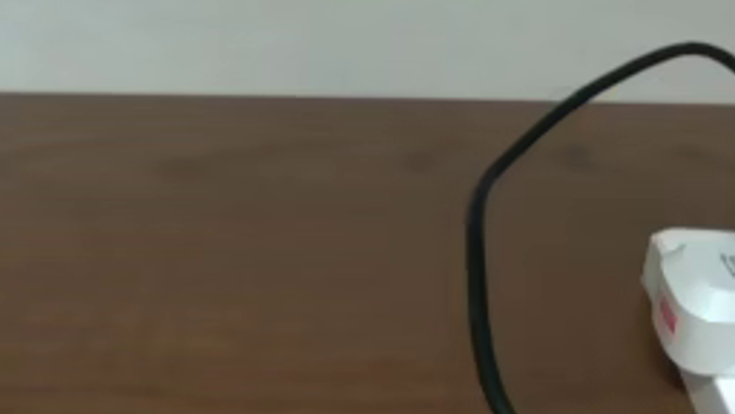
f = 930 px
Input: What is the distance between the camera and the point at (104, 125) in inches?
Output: Depth: 22.9 inches.
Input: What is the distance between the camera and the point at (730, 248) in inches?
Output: Depth: 13.9 inches.
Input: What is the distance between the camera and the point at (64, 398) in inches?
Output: Depth: 14.2 inches.
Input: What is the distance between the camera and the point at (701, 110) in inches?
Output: Depth: 23.8 inches.
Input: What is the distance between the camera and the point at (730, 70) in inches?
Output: Depth: 23.9 inches.
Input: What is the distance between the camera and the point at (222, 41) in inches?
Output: Depth: 23.9 inches.
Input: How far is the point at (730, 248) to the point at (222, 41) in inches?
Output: My estimate is 14.4 inches.
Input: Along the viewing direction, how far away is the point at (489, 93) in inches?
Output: I'd estimate 24.3 inches.
